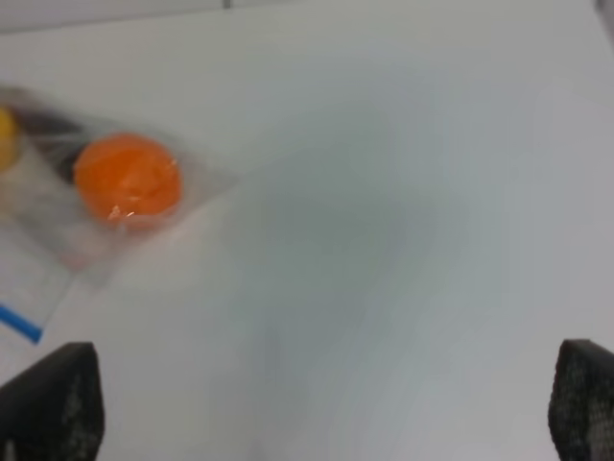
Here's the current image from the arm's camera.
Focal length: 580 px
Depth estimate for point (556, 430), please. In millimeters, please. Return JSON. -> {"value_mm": 118}
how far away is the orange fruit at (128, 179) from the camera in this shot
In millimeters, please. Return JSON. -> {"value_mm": 430}
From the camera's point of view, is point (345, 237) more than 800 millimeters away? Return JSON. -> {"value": false}
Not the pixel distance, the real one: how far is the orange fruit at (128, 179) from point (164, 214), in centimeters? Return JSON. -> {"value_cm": 4.4}
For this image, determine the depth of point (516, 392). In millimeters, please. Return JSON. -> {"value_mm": 372}
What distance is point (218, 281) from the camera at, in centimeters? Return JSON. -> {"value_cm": 44.7}
